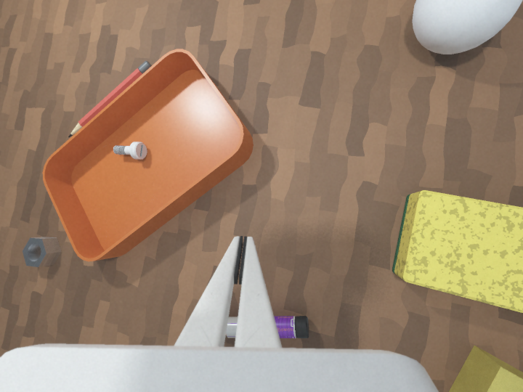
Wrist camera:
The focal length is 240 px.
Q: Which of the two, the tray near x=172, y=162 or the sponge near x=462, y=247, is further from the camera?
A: tray
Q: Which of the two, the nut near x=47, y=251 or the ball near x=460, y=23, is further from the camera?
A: nut
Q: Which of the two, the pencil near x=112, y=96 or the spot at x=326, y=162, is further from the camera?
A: pencil near x=112, y=96
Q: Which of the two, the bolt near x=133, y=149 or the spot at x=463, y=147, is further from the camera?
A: bolt near x=133, y=149
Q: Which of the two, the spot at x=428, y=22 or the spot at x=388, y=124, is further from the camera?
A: spot at x=388, y=124
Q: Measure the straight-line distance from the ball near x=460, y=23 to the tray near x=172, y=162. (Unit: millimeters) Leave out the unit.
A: 269
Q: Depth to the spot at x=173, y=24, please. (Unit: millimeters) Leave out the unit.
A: 288
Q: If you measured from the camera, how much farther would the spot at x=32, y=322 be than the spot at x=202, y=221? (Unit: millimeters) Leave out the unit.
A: 39
